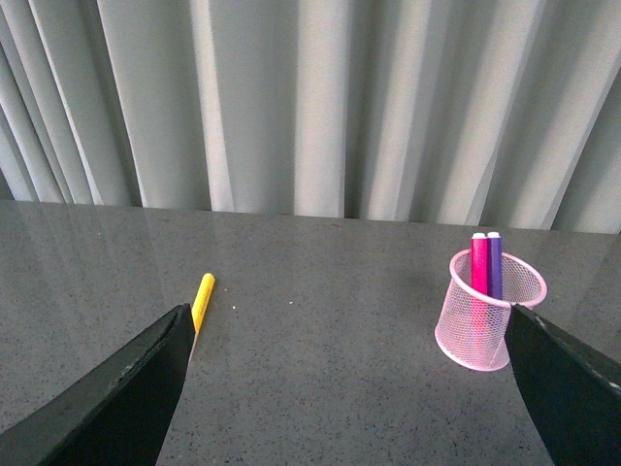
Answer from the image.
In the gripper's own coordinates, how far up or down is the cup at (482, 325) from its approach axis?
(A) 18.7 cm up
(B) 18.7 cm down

B

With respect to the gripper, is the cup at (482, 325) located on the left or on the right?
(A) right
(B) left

A

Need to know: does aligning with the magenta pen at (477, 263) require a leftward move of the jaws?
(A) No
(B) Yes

A

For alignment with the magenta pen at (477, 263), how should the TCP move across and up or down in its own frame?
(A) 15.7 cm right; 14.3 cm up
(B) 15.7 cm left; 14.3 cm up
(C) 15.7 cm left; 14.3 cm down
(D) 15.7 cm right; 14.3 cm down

D

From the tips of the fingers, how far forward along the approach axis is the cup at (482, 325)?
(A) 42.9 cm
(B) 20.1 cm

B

